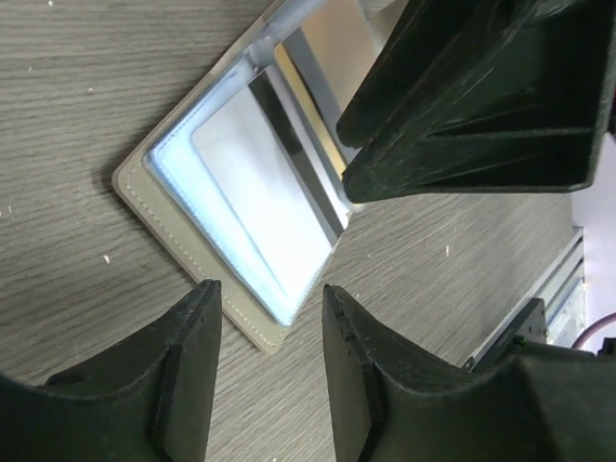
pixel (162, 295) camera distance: 6.5 inches
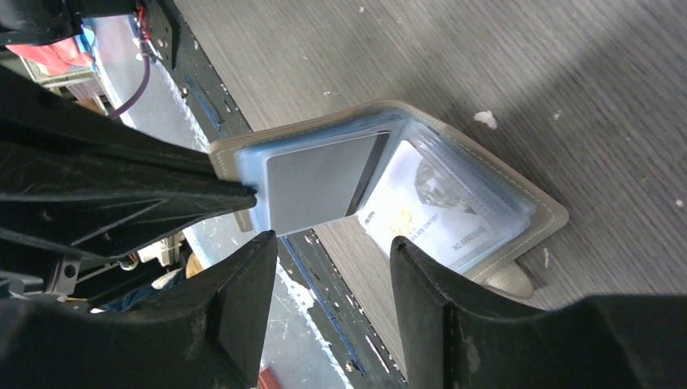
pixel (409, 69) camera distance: 6.5 inches
